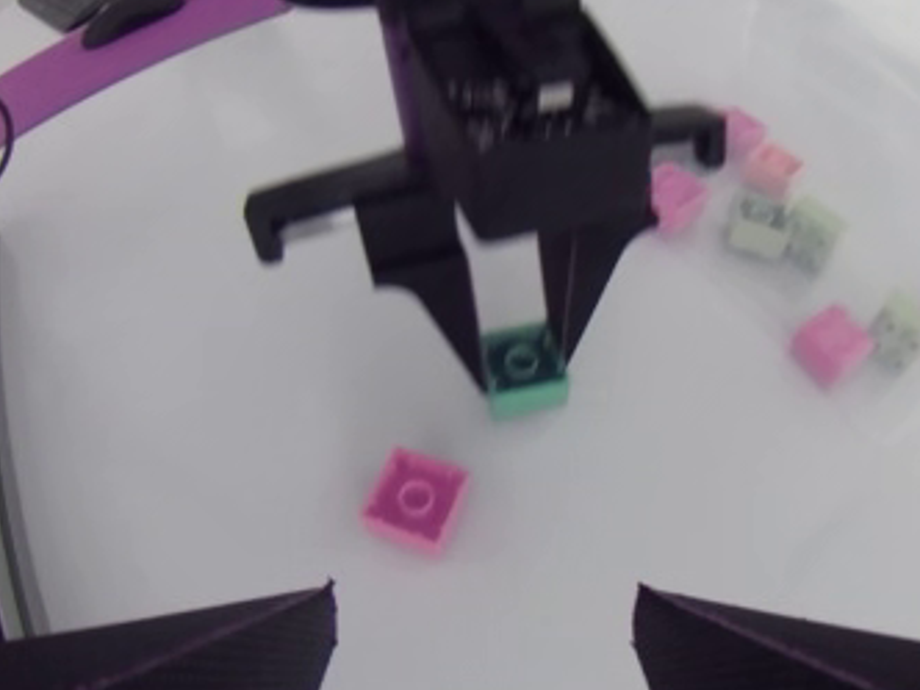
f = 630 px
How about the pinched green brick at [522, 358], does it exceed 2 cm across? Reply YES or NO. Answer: YES
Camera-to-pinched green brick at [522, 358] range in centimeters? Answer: 25.2 cm
